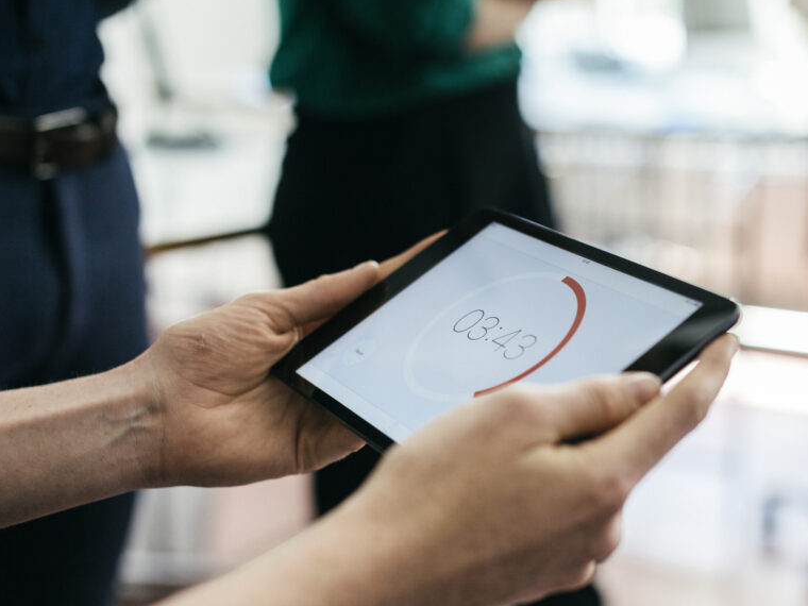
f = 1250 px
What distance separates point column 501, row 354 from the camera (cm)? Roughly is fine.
Approx. 56 centimetres
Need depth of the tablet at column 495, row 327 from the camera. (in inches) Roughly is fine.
Approx. 23 inches
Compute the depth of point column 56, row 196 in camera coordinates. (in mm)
Approx. 722 millimetres
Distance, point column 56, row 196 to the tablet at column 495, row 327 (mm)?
Approx. 302 millimetres
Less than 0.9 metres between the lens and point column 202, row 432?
Yes
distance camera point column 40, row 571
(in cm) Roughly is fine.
Approx. 76 centimetres
